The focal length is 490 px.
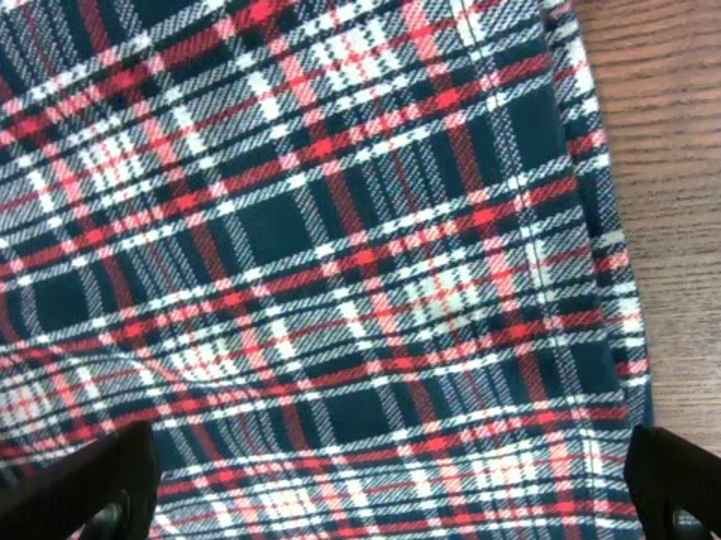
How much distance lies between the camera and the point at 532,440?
166mm

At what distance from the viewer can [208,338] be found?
0.179 meters

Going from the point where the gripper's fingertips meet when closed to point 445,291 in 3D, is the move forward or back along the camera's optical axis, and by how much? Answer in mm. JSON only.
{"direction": "forward", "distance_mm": 59}

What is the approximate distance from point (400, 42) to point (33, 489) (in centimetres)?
12.2

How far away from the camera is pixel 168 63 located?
14.7cm

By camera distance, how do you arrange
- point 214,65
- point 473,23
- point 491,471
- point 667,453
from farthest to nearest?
point 491,471, point 214,65, point 473,23, point 667,453

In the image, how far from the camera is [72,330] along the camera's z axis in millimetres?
191

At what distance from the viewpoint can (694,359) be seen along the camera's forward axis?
14.4 centimetres

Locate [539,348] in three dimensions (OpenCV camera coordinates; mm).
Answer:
(58, 25, 152)

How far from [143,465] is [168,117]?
10.4cm

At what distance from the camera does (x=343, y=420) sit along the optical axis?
0.589 ft

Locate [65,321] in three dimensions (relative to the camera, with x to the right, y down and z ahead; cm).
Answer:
(-10.9, 1.9, 19.0)

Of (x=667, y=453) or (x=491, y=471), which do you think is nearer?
(x=667, y=453)

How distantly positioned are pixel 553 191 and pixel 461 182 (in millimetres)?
26

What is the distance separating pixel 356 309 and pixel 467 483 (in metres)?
0.080

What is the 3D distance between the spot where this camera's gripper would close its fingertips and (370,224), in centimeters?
7.4

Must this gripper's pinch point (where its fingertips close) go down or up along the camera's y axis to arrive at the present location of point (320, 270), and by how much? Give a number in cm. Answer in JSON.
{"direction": "up", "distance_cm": 3.4}

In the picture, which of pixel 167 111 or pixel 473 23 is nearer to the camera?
pixel 473 23

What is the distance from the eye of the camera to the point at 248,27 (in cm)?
13.8

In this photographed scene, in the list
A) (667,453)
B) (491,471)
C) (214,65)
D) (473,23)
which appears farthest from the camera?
(491,471)

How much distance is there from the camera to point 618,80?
0.403 ft

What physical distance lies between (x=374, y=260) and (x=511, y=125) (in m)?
0.057

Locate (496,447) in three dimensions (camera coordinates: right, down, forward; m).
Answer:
(0.049, 0.064, 0.170)

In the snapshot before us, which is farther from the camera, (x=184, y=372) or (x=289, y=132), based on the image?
(x=184, y=372)

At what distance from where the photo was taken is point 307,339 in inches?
6.70

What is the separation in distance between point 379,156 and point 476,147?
28mm

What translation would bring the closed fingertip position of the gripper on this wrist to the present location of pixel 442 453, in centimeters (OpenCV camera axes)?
(2.2, 3.2, 8.1)
